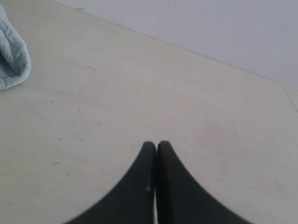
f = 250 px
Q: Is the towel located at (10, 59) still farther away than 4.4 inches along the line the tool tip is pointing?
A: Yes
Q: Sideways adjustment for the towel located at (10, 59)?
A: Should be 21.8 centimetres left.
